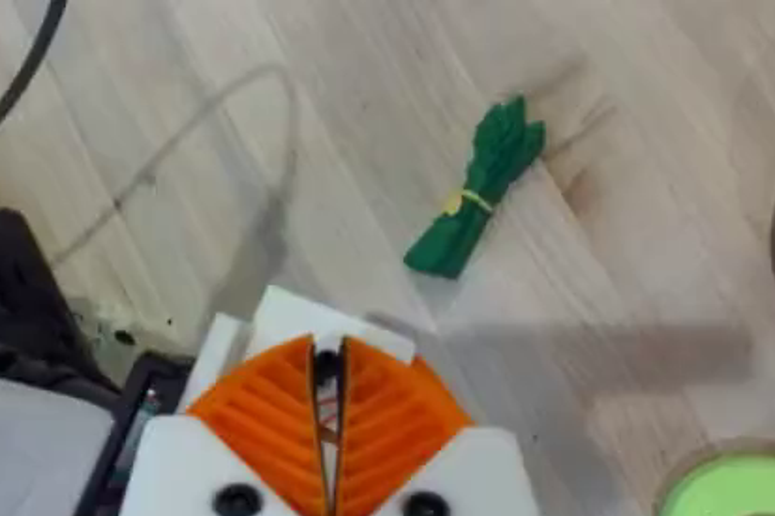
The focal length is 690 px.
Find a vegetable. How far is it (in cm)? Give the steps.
Location: (475, 190)
Edges: (419, 273), (526, 112)
Size in pixels = √((526 - 419)² + (273 - 112)²) = 193 px
True size ≈ 9.6 cm
Depth = focal length · true size / size in pixels = 690 · 9.6 / 193 = 34.3 cm
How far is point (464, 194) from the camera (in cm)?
35.5
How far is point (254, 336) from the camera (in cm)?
21.0
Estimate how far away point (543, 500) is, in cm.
36.4
